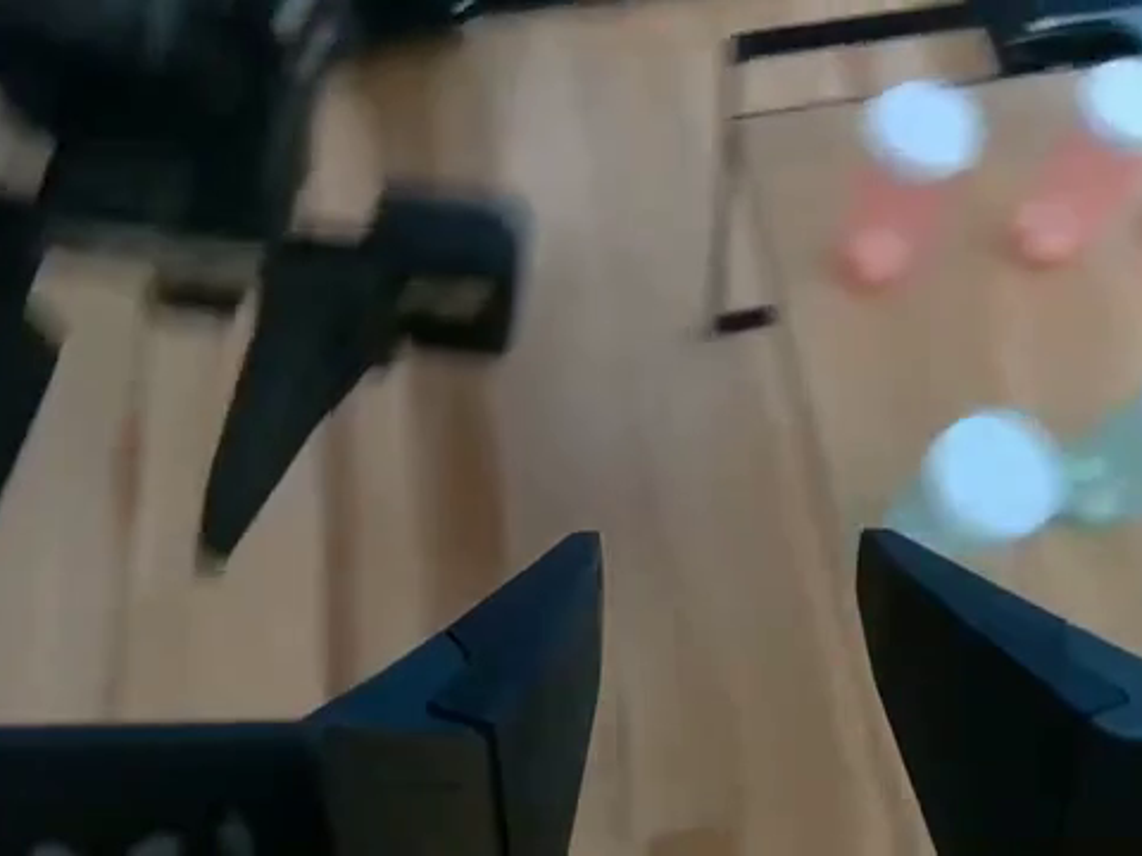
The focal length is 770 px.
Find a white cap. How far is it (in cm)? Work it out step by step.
Position in the image: (921, 122)
Edges: (862, 131), (983, 131)
Apparent size = 983 − 862 = 121 px
True size ≈ 2.9 cm
Depth = focal length × true size / apparent size = 770 × 2.9 / 121 = 18.5 cm
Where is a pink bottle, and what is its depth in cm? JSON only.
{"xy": [1138, 103], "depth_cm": 18.9}
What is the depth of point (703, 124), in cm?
44.6
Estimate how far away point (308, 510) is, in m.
0.368
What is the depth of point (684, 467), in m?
0.373
